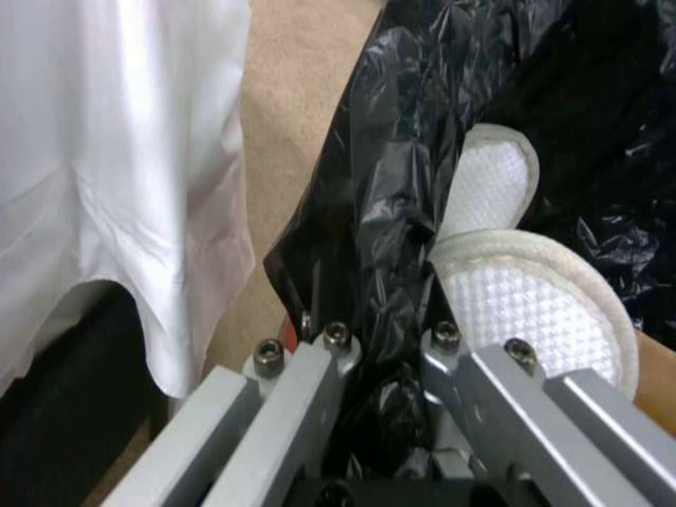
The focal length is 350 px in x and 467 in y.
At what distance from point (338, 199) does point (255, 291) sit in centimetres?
50.8

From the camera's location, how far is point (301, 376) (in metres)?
0.080

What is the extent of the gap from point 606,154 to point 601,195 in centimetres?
1.9

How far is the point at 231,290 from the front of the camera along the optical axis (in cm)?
25.9

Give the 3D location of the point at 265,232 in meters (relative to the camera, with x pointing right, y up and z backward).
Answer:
(-0.138, 0.029, -0.661)

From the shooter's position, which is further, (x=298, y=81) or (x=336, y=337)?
(x=298, y=81)

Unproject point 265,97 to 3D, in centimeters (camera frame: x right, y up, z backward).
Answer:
(-17.4, 28.0, -83.1)

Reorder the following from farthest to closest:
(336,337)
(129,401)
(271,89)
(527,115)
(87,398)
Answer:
(271,89)
(129,401)
(87,398)
(527,115)
(336,337)

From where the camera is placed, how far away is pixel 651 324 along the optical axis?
187 mm

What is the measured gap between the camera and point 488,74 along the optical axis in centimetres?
11.4

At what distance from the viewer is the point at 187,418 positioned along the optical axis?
0.071 metres

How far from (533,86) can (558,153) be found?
0.039 meters

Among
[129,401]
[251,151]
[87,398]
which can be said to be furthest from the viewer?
[251,151]

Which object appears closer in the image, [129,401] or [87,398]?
[87,398]

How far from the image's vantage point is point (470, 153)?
0.532ft

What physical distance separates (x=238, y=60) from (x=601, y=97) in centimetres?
18.3

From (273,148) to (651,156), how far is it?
2.235ft

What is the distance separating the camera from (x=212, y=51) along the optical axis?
0.163 meters

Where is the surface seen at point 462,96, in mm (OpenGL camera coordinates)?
(40, 37, -109)

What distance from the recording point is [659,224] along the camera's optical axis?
18.0 centimetres

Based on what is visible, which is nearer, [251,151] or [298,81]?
[251,151]

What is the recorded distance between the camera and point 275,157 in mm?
757

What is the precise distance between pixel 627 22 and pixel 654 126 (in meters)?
0.046
